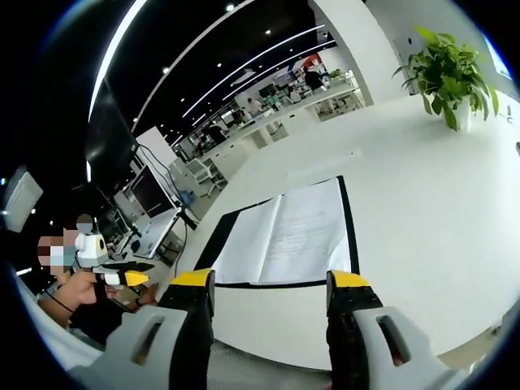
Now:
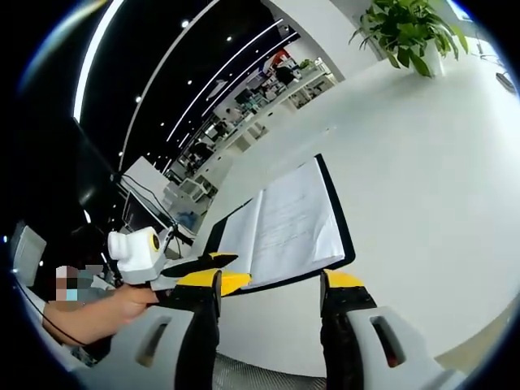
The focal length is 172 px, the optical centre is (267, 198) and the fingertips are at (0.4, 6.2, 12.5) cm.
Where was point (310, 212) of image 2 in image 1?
[327, 229]
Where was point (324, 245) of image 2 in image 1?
[336, 261]
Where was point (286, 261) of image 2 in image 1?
[299, 268]
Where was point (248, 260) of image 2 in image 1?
[260, 259]
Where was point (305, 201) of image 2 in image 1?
[323, 218]
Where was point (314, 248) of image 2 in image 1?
[327, 262]
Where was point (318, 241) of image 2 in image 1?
[331, 257]
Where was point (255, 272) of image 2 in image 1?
[267, 272]
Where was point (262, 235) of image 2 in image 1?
[277, 239]
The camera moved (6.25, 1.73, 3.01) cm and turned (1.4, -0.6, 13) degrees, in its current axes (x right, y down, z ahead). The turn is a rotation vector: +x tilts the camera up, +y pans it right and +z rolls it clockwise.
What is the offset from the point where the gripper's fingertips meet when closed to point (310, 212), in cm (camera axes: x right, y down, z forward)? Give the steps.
Match in image 1: (327, 229)
Lens distortion: too large to triangulate
Depth ≈ 31.0 cm
Right of the camera ≈ 8.1 cm
Down from the camera ≈ 2.6 cm
Offset = (right, down, depth) - fingertips = (8.1, 2.6, 31.0) - (0.4, 6.2, 12.5) = (7.7, -3.6, 18.5) cm
If I closed now, would that point be between the fingertips? no
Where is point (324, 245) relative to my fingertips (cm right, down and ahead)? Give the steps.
Match in image 1: (336, 261)
Lens distortion: too large to triangulate
Depth ≈ 23.5 cm
Right of the camera ≈ 8.3 cm
Down from the camera ≈ 6.9 cm
Offset = (right, down, depth) - fingertips = (8.3, 6.9, 23.5) - (0.4, 6.2, 12.5) = (7.9, 0.7, 11.0) cm
If I closed now, would that point be between the fingertips? no
